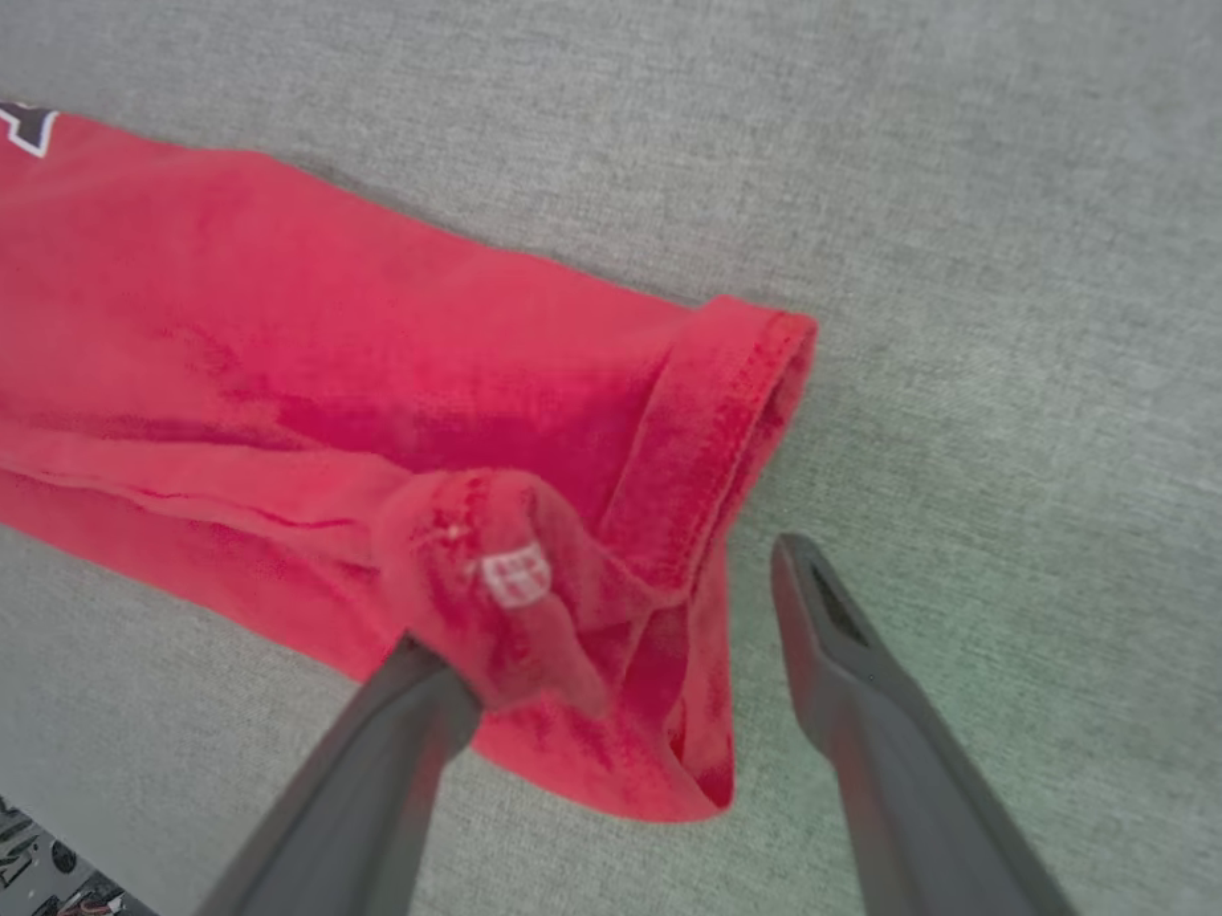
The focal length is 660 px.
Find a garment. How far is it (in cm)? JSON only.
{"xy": [381, 434], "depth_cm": 13.2}
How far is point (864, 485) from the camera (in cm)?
12.5
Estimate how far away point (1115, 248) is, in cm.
11.9
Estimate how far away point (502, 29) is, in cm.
15.0
